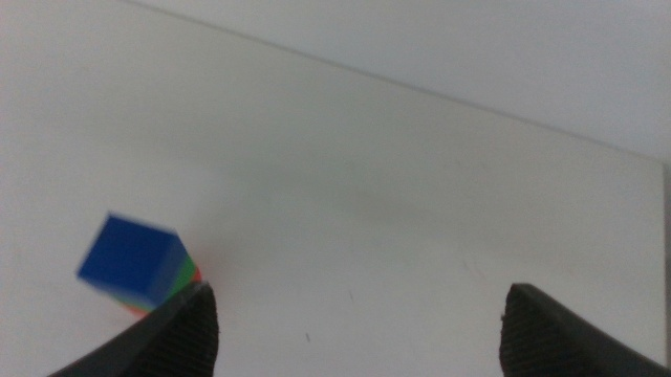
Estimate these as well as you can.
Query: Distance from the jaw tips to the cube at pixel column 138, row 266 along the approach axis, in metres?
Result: 0.178
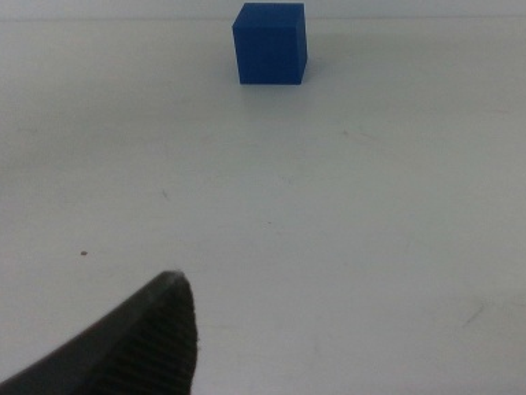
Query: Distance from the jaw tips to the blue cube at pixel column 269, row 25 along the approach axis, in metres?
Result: 0.392
